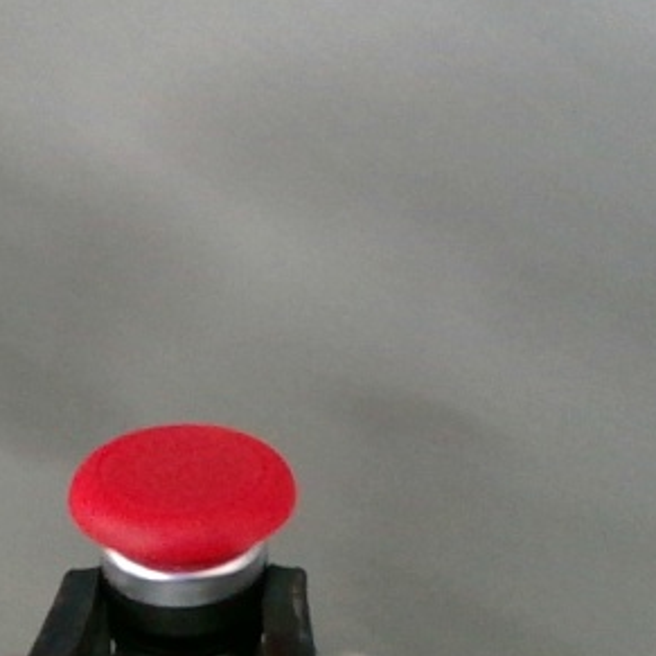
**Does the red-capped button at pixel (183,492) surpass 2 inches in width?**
no

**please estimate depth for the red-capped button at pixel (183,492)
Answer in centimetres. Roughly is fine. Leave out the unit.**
14

